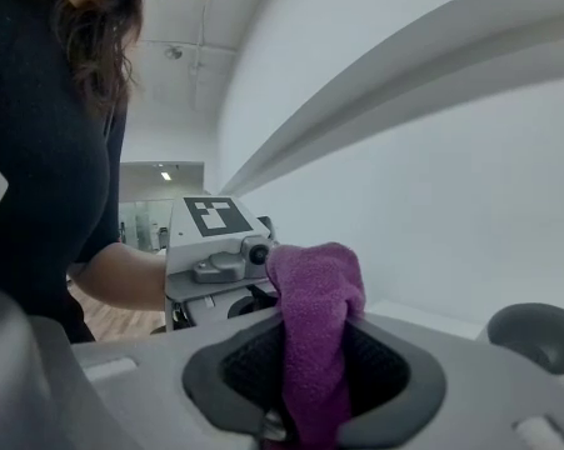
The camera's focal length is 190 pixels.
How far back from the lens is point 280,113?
~0.769 meters
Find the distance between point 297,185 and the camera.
~1.012 meters
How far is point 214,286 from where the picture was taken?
~0.135 meters
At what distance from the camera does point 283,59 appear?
~0.725 meters
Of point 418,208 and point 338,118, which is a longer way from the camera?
point 338,118
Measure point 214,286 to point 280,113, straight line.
~0.835 meters
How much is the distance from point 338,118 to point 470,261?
~0.665 meters
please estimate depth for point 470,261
~0.309 meters
